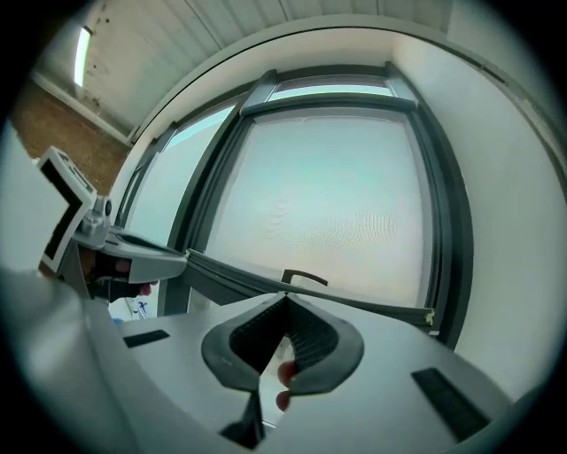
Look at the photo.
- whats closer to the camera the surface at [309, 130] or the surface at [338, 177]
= surface at [338, 177]
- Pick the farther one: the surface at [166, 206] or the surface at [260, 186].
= surface at [166, 206]
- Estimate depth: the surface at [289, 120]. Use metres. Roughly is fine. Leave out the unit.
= 0.57
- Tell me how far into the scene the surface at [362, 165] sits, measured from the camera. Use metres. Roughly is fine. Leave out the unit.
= 0.40
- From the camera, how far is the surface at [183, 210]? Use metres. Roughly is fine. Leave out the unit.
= 0.45
